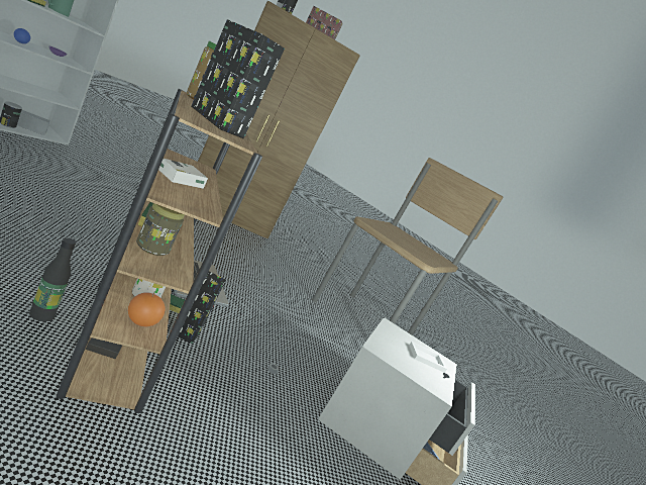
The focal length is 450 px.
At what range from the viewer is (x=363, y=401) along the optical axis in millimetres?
1302

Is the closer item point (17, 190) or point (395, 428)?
point (395, 428)

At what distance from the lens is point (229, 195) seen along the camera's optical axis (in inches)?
99.43

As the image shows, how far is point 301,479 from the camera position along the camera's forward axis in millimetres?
1113

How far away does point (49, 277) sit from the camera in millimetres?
1125

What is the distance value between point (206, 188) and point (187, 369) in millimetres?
531

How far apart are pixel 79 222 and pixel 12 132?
892 millimetres

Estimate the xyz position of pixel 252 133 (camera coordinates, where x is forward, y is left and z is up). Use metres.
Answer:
(2.424, 0.382, 0.591)

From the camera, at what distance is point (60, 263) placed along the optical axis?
1128 mm

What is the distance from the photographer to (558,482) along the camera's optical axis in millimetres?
1729

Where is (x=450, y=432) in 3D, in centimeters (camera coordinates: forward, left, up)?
(125.2, -35.9, -53.5)

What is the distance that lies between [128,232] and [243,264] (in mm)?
1273

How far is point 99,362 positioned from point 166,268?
343 mm

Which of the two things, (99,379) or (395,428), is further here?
(395,428)

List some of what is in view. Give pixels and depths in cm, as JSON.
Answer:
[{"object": "box", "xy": [236, 78], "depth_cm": 91.6}, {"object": "bottle", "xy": [52, 284], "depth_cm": 113.3}, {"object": "tray", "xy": [427, 357], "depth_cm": 144.2}]

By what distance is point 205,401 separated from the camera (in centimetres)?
119.3

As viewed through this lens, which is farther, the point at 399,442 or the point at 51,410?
the point at 399,442

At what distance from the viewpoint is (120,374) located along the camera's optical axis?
1126 millimetres
